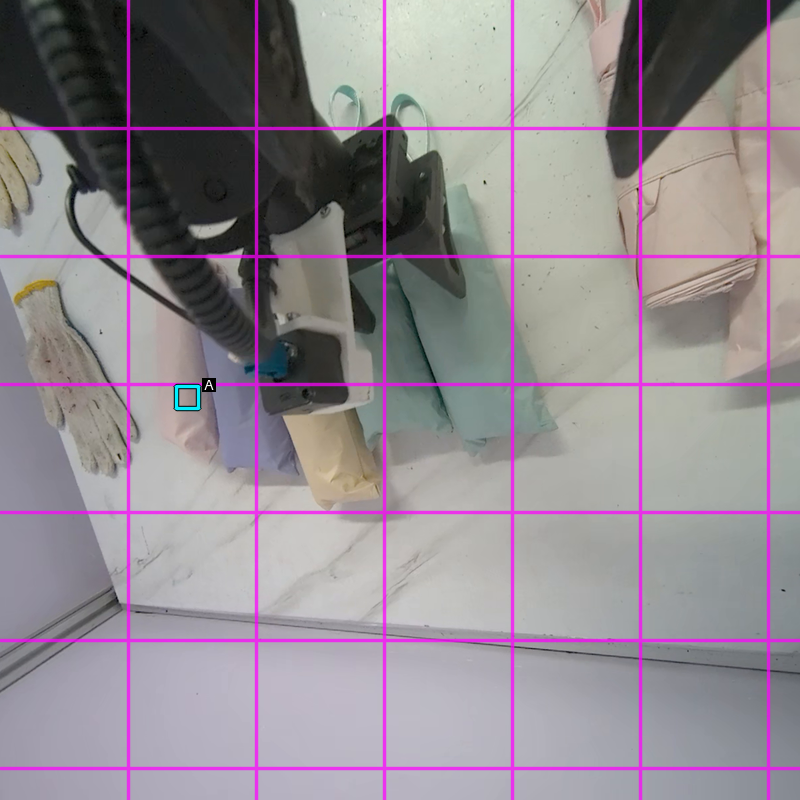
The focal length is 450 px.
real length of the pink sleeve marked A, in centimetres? 12.8 centimetres
